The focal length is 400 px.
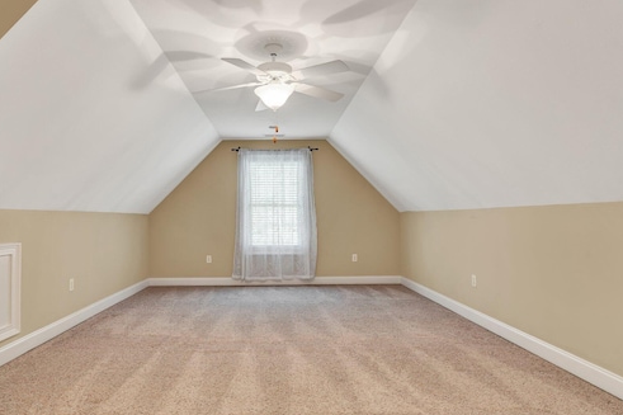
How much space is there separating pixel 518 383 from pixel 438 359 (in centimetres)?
56

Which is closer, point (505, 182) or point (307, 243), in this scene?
point (505, 182)

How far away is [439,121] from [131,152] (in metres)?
2.80

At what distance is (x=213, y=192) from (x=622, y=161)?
16.4 ft

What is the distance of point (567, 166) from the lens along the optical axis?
2616mm

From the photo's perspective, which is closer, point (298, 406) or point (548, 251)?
point (298, 406)

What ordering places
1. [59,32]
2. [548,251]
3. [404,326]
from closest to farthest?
[59,32] → [548,251] → [404,326]

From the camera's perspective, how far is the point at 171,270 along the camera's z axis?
6032 millimetres

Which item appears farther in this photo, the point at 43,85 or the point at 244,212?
the point at 244,212

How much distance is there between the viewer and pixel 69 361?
2.79m

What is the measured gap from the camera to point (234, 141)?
6187 millimetres

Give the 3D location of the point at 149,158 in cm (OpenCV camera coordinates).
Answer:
(-176, -53, 424)

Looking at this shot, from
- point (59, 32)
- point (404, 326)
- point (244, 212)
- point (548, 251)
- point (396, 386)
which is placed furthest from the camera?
point (244, 212)

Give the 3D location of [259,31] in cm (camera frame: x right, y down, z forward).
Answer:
(-34, -114, 262)

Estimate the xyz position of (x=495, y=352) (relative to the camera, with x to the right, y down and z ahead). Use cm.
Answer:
(141, 112, 324)

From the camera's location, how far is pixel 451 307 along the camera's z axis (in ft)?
15.4

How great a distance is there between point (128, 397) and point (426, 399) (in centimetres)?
173

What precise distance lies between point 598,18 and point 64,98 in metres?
2.72

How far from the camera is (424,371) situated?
9.23 ft

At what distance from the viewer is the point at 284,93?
9.24 ft

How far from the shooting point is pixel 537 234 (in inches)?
129

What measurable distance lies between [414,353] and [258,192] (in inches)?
145

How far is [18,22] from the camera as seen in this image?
1.72 meters
